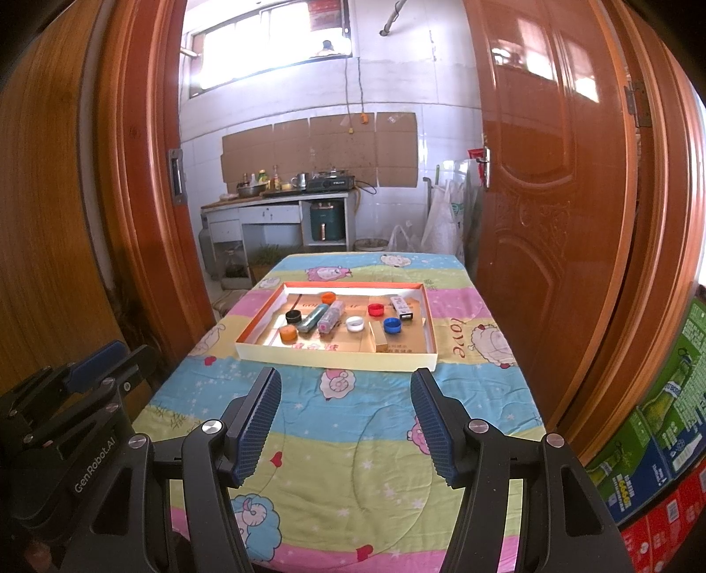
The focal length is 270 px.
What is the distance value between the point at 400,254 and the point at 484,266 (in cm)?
54.8

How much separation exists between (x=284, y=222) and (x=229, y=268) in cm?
74.3

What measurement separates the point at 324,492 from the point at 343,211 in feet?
6.228

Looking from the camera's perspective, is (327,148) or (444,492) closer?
(444,492)

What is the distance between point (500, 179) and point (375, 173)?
1425 millimetres

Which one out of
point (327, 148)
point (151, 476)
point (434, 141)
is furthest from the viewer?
point (327, 148)

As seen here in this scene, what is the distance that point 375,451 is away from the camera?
10.11 inches

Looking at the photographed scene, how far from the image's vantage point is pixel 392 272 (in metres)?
0.687

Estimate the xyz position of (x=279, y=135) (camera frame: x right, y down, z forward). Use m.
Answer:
(-0.605, -1.478, 2.042)

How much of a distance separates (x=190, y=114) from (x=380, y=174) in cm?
212.7

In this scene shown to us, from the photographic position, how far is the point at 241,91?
1.863 meters

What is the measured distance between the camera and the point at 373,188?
2148 mm

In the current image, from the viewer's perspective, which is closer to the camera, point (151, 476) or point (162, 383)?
point (151, 476)

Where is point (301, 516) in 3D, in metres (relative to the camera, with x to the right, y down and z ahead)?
(-0.043, 0.199, 0.191)

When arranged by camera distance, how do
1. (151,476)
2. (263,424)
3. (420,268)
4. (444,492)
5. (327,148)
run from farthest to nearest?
(327,148), (420,268), (444,492), (263,424), (151,476)

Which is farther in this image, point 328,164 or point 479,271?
point 328,164

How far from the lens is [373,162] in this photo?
2.058 m

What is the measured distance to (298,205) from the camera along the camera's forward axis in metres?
1.804

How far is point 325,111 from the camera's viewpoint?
1902mm

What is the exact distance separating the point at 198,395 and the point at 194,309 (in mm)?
179

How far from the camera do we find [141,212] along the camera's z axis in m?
0.309

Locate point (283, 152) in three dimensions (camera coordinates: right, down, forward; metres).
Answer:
(-0.578, -1.330, 2.113)

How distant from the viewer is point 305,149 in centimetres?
207.8
